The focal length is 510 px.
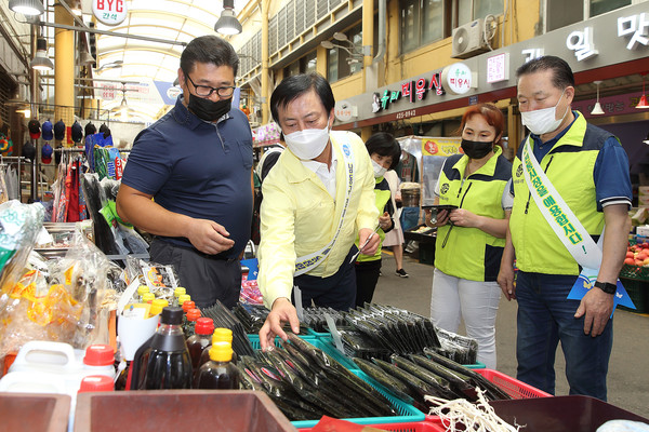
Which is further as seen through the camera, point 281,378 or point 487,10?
point 487,10

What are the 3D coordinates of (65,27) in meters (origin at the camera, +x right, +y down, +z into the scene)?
(-4.25, -3.09, 8.28)

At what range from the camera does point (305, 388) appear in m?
1.19

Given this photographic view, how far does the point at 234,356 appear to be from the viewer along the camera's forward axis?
1.07m

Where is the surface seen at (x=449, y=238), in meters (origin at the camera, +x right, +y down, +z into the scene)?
(0.73, 0.13, 2.97)

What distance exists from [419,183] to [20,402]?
9.13m

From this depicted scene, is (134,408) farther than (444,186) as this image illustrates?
No

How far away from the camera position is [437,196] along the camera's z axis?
3.29 m

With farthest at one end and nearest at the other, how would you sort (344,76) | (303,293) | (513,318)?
(344,76) > (513,318) > (303,293)

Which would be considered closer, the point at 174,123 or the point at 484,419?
the point at 484,419

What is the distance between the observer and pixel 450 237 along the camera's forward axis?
2963mm

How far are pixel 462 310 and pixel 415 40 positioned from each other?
10.1 meters

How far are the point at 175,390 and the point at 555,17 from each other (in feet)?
29.7

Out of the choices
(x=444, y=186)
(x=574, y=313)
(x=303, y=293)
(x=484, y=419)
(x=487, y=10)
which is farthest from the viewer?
(x=487, y=10)

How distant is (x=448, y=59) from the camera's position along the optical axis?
1048 cm

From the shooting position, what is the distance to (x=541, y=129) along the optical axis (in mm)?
2277

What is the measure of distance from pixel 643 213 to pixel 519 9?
4.00 m

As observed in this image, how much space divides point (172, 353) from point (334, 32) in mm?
14824

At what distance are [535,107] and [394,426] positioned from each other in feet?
5.48

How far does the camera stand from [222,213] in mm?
2330

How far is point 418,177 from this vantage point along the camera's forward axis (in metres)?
9.51

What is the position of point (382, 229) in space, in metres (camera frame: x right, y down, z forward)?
(0.45, 0.10, 3.92)

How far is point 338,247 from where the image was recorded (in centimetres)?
232
